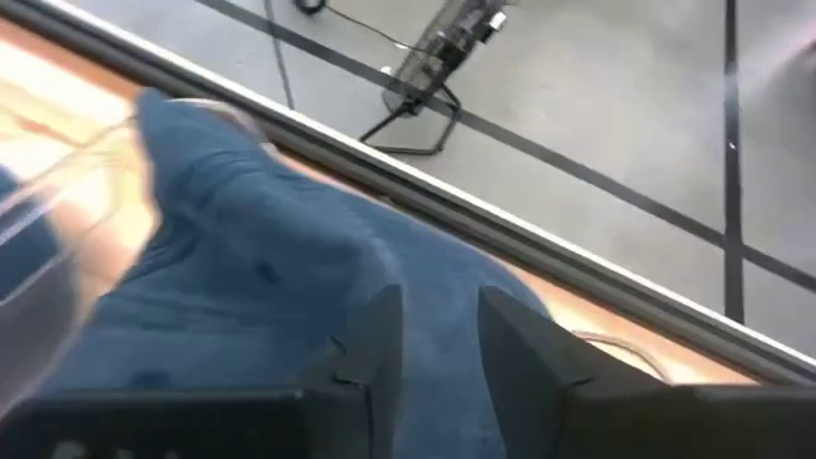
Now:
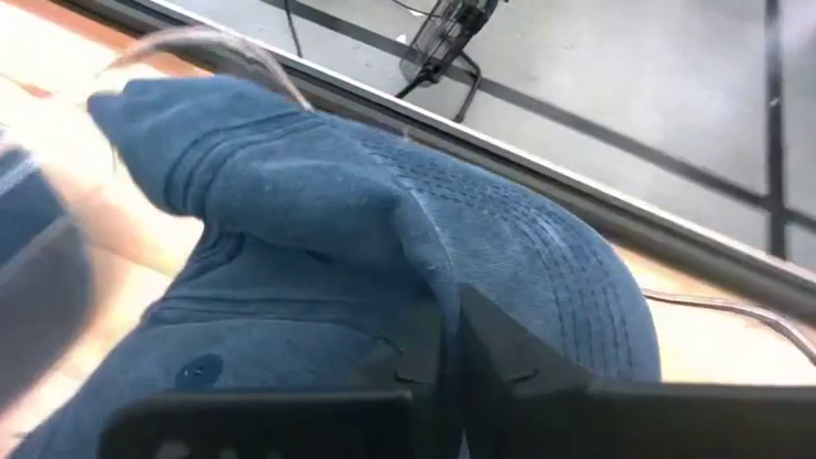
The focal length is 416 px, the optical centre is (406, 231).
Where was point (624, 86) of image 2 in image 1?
[595, 125]
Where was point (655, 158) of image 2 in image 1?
[623, 195]
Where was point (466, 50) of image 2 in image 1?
[446, 83]
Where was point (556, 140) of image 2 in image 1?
[530, 174]
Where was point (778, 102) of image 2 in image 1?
[736, 147]
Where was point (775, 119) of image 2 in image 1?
[734, 162]
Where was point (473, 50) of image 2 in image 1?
[453, 84]
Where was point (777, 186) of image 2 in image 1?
[735, 225]
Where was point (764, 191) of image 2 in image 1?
[723, 230]
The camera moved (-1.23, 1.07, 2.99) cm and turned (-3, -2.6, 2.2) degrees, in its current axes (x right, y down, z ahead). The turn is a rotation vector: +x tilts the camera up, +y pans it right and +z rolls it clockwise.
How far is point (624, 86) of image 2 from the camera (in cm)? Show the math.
In image 1: (595, 125)
Lens distortion: small
Without the rotation = (595, 125) rotated by (3, 2.6, -2.2) degrees = (617, 91)
Parallax in x = 617 - 624 = -7 px, too small to triangulate
Depth: about 159.9 cm
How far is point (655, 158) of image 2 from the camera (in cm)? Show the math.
In image 1: (623, 195)
Lens distortion: small
Without the rotation = (623, 195) rotated by (3, 2.6, -2.2) degrees = (647, 163)
Parallax in x = 647 - 655 = -8 px, too small to triangulate
Depth: about 145.6 cm
